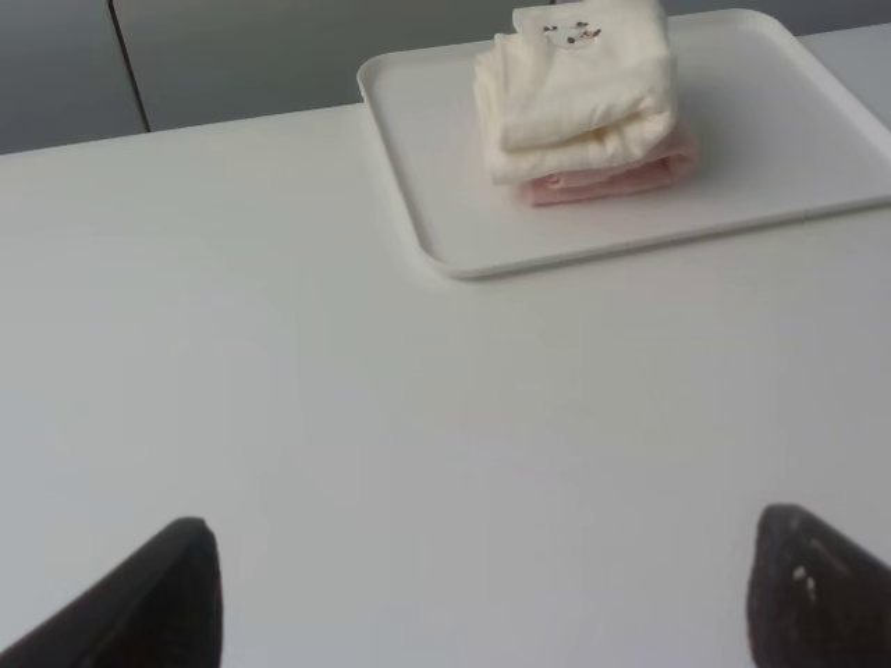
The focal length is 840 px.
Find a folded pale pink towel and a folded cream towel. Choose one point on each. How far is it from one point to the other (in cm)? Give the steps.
Folded pale pink towel: at (613, 180), depth ≈ 60.3 cm
Folded cream towel: at (578, 84), depth ≈ 55.1 cm
Offset across the image ≈ 6.2 cm
Depth offset = 60.3 - 55.1 = 5.2 cm
Straight-line distance = √(offset across the image² + depth offset²) = √(6.2² + 5.2²) = 8.1 cm
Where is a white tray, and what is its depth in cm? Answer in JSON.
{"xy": [780, 139], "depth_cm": 66.2}
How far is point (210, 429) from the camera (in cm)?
46.6
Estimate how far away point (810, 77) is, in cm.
71.7
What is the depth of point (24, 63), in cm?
69.5
